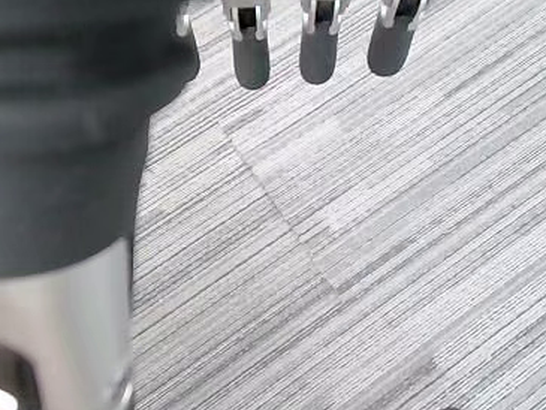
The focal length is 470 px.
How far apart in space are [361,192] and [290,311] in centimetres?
17.6

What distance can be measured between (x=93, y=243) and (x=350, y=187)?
559mm

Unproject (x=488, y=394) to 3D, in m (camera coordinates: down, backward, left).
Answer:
(0.212, -0.552, -0.239)

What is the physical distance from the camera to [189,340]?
0.550 m

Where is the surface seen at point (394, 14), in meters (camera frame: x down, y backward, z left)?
(-0.060, -0.153, -0.038)

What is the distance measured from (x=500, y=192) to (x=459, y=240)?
0.082 m

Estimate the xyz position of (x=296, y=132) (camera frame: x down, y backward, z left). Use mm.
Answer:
(-96, -630, -31)

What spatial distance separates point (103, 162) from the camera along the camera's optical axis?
64 mm

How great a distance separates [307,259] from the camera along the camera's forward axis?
0.584 meters

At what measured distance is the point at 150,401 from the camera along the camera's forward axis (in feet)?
1.735

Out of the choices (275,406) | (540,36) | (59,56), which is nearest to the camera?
(59,56)

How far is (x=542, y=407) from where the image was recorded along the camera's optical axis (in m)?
0.552

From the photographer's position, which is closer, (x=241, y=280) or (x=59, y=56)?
(x=59, y=56)

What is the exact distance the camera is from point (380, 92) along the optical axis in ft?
2.135

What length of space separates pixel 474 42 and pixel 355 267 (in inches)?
13.95

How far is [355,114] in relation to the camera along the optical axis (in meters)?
0.641

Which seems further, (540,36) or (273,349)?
(540,36)

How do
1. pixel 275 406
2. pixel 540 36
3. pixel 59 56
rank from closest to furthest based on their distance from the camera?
pixel 59 56
pixel 275 406
pixel 540 36

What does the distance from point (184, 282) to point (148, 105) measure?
523 mm

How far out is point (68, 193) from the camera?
2.46 inches

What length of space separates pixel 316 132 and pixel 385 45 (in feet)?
1.521

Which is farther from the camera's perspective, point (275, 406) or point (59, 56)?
point (275, 406)

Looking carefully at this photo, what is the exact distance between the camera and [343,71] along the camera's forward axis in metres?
0.658
